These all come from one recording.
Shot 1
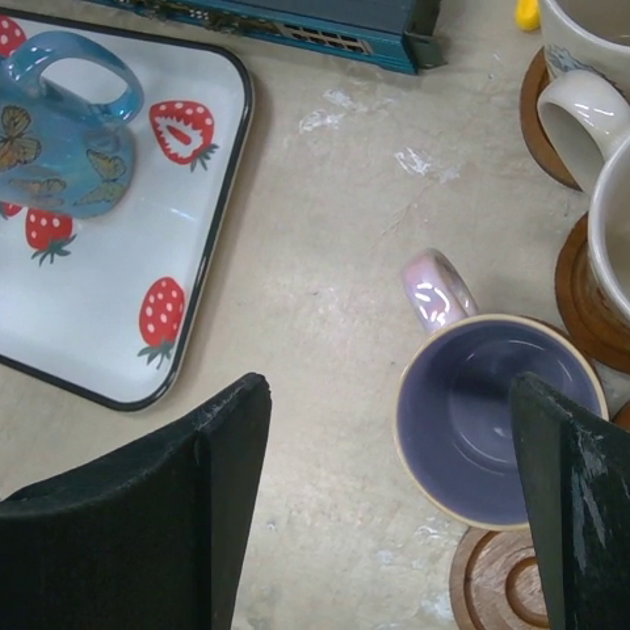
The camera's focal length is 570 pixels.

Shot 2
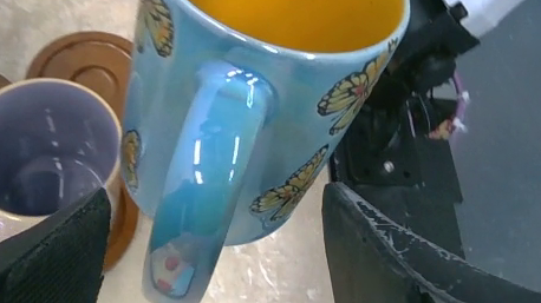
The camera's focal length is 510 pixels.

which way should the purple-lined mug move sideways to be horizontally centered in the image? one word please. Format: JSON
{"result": "right"}
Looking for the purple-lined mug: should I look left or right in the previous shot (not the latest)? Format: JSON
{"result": "right"}
